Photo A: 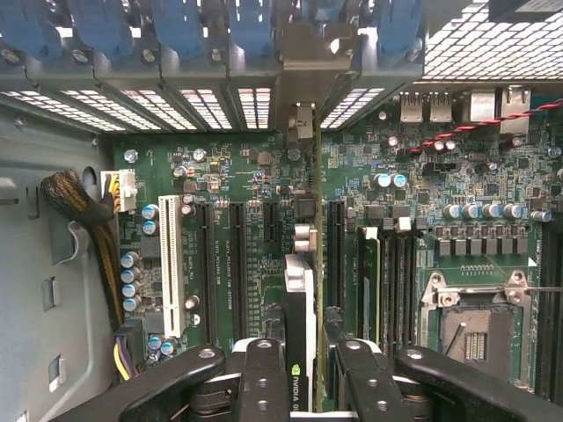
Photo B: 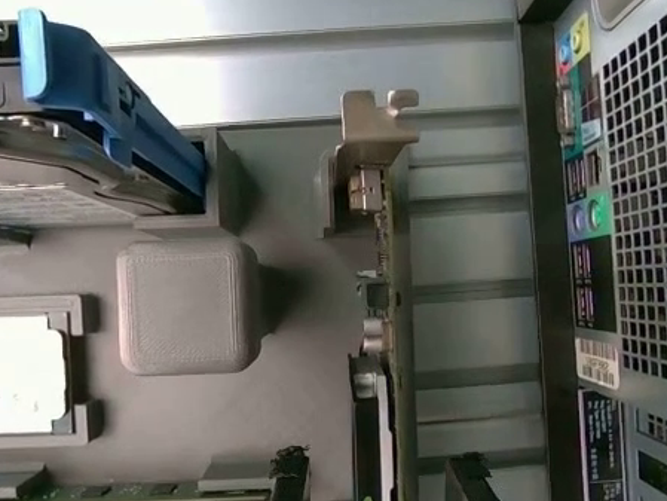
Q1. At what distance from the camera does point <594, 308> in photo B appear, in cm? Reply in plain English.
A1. The depth is 23.0 cm.

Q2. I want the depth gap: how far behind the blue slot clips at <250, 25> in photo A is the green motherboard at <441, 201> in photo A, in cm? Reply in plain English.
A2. Something like 13.0 cm.

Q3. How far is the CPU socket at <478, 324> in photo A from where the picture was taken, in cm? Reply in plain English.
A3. 22.9 cm from the camera.

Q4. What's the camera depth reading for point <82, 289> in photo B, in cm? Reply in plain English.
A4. Estimated at 26.3 cm.

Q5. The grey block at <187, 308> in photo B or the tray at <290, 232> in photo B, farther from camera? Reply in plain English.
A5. The tray is deeper.

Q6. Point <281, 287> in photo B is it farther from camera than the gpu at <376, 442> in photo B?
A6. Yes.

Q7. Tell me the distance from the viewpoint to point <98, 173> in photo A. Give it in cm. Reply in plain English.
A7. 20.5 cm, roughly.

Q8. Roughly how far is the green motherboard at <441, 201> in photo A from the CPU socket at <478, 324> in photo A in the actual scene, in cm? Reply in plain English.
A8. Around 8.7 cm.

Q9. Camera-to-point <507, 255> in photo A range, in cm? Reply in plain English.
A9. About 22.8 cm from the camera.

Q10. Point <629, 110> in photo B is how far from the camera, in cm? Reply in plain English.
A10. Point <629, 110> in photo B sits about 20.3 cm away.

